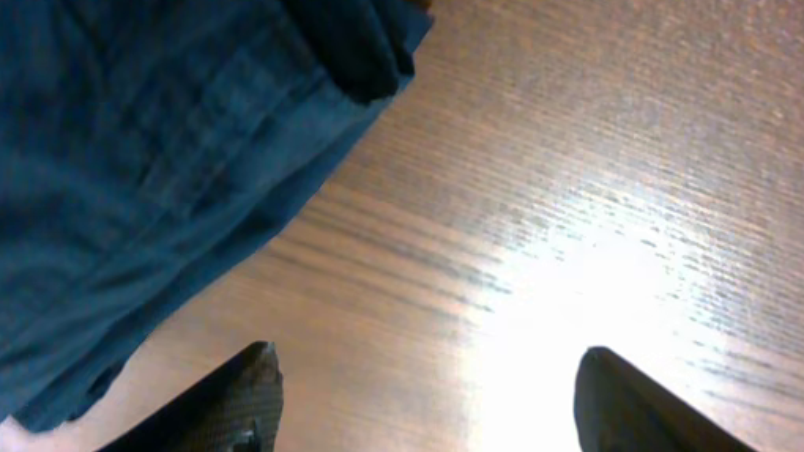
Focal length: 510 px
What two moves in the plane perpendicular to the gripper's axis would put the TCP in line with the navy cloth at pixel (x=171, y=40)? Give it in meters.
0.075m to the left, 0.047m up
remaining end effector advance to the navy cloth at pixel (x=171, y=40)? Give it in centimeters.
8.0cm
